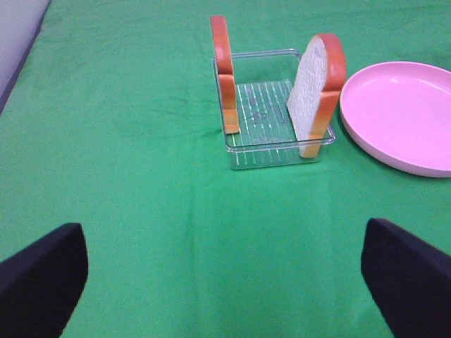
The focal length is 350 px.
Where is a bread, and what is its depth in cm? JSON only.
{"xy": [223, 52], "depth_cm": 40.3}
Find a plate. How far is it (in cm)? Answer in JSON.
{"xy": [395, 102], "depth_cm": 51.3}
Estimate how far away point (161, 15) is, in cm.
69.9
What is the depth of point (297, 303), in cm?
34.2
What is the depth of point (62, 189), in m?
0.434
